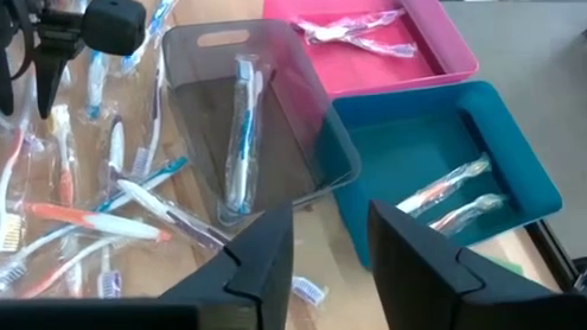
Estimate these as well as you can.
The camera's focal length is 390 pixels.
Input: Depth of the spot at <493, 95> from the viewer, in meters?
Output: Approximately 0.491 m.
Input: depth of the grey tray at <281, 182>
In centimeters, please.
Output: The depth is 41.5 cm.
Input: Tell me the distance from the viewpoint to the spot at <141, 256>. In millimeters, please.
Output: Estimated at 342 mm.
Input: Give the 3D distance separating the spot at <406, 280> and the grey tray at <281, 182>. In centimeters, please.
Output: I'd say 34.0 cm.
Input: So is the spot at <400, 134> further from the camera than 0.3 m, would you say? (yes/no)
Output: Yes.
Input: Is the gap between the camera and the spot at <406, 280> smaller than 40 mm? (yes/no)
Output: No.
